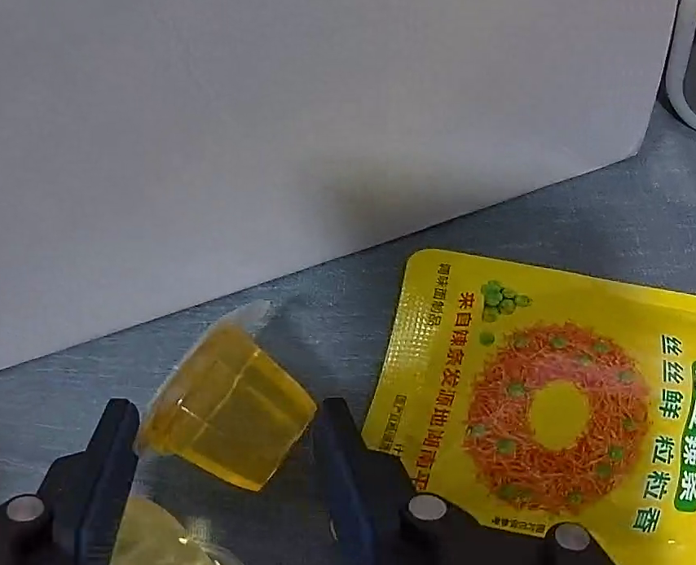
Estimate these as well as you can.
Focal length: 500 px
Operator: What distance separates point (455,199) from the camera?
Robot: It's about 6.0 inches away.
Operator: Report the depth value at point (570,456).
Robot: 4.2 inches from the camera.
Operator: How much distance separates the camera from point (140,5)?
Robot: I'd say 2.9 inches.
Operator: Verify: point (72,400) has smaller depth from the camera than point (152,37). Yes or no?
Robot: No.
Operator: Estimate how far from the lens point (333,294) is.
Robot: Point (333,294) sits about 6.2 inches away.
